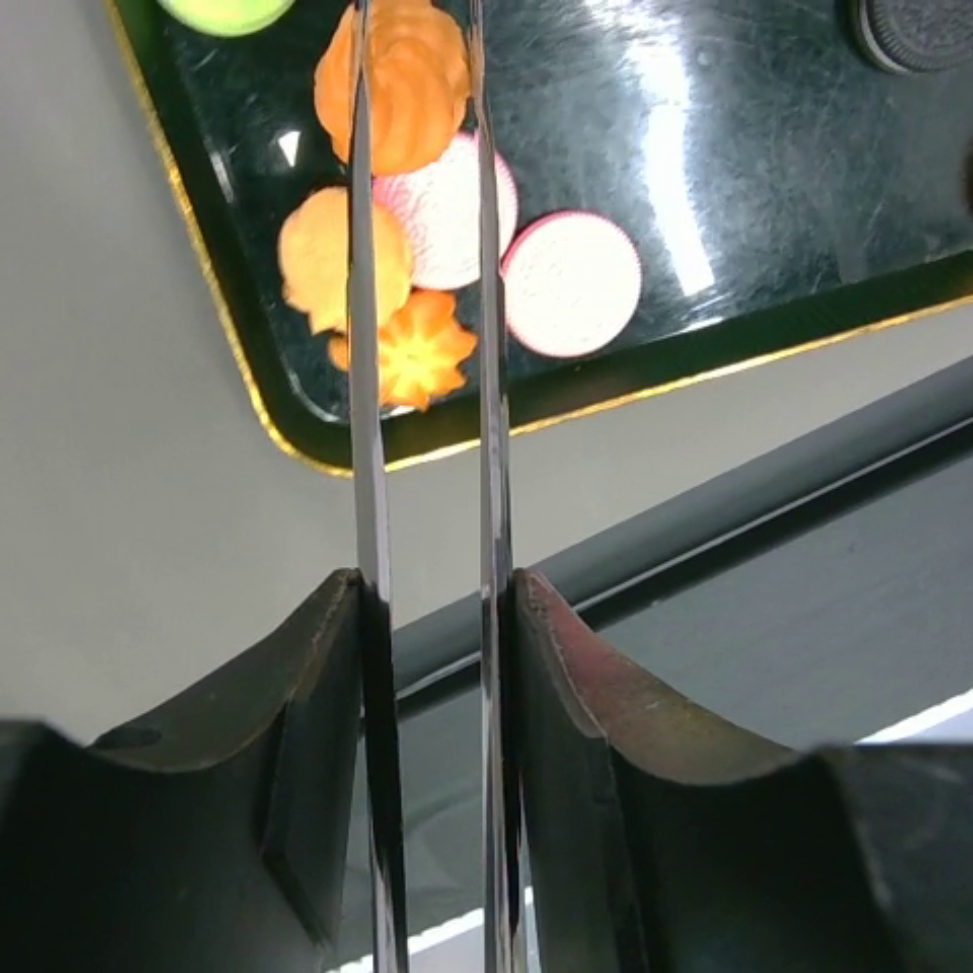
- If a horizontal line sweeps up the photo from its bottom edge, which would it touch first, the orange flower cookie at (418, 349) or the ridged orange cookie at (412, 92)?
- The orange flower cookie.
- Which direction, left or right, would you tug the black tray at (726, 183) to get it farther from the middle of the image?
- Right.
- If the wrist camera rolled 180 degrees about its lens axis, on which side of the ridged orange cookie at (412, 92) would the pink cookie at (570, 280) appear, right or left?
- Left.
- If a cloth is pulled across the picture starting from the left edge, which gets covered first: the pink cookie at (570, 280) or the ridged orange cookie at (412, 92)?
- The ridged orange cookie.
